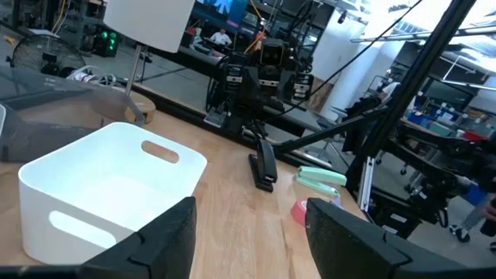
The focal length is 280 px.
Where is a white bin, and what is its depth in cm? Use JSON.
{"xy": [98, 187], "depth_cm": 36.6}
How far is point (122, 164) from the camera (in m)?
0.389
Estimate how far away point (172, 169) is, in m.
0.390
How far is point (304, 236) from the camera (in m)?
0.465
